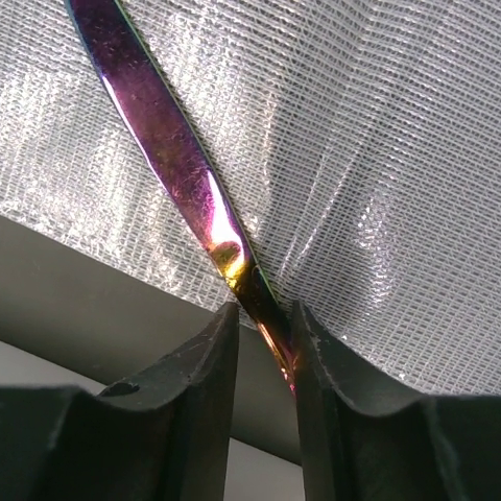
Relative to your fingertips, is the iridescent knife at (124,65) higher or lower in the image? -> In the image, the iridescent knife at (124,65) appears higher than the fingertips.
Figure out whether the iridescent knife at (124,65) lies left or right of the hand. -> left
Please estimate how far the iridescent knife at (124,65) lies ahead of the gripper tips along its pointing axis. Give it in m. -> About 0.05 m, forward only.
